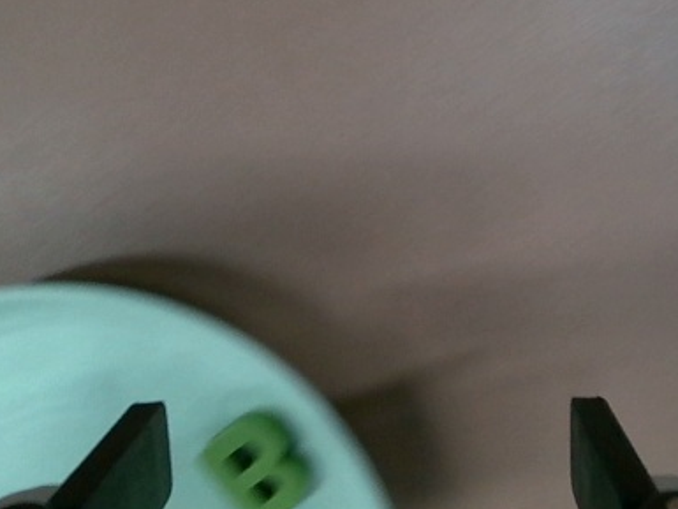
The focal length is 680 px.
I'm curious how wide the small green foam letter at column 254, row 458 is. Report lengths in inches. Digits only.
0.9
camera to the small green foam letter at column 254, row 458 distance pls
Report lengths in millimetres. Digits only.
206
